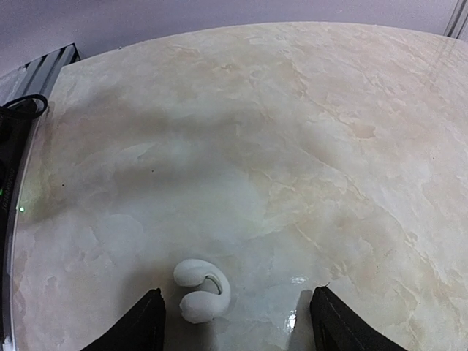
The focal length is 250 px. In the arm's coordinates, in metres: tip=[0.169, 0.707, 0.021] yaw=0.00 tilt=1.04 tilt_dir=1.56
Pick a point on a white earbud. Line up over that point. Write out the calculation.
White earbud: at (200, 306)
Spot straight below the gripper: (238, 303)
Gap right in the image ≈ -0.015 m
Gap up in the image ≈ -0.002 m
Image right, in the arm's axes = (cos(yaw), sin(yaw)) = (cos(0.00), sin(0.00)) = (1.000, 0.000)
Image up, in the arm's axes = (-sin(yaw), cos(yaw)) = (0.000, 1.000)
Move = gap right · image right + gap up · image up = -0.015 · (1.000, 0.000) + (-0.002) · (0.000, 1.000) = (-0.015, -0.002) m
Goal = tip + move = (0.169, 0.707) + (-0.015, -0.002) = (0.154, 0.705) m
Length of the move = √((-0.015)² + (-0.002)²) = 0.015 m
Lined up to begin with (within 0.02 m)? 0.015 < 0.02, so yes
